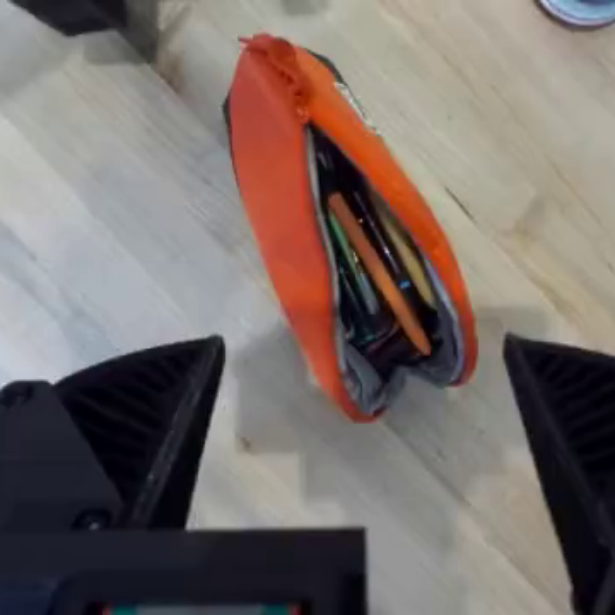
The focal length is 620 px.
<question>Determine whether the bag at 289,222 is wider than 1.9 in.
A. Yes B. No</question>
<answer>A</answer>
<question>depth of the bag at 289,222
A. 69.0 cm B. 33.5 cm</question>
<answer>B</answer>
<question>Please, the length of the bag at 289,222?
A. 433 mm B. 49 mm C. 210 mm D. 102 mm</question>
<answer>C</answer>
